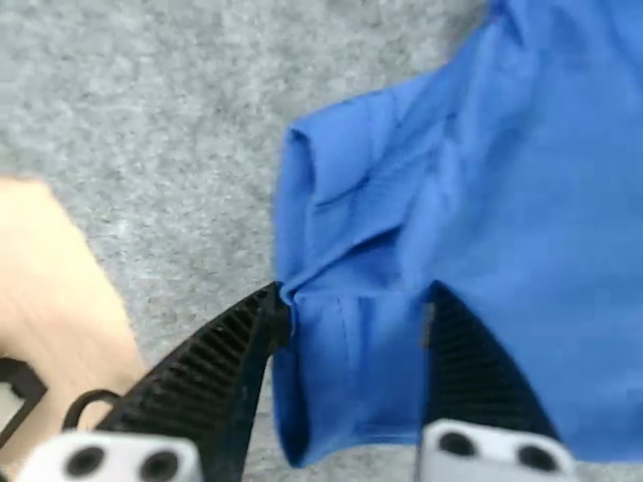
Checking: how far is the sleeve at column 342, row 211 from my camera right now in cm?
Answer: Close to 11.0 cm.
Give the depth of pixel column 478, row 99 relative to the camera. (in cm)
Answer: Close to 9.3 cm.
What's the length of the vector from pixel column 203, row 262 to the sleeve at column 342, row 211 in cm?
Answer: That's roughly 4.2 cm.
For pixel column 432, row 308 and pixel column 41, row 341, which is farther from the camera?
Answer: It would be pixel column 41, row 341.
Which is farther from the spot the photo was taken from, pixel column 305, row 159 or pixel column 203, row 262?
Answer: Pixel column 203, row 262 is deeper.
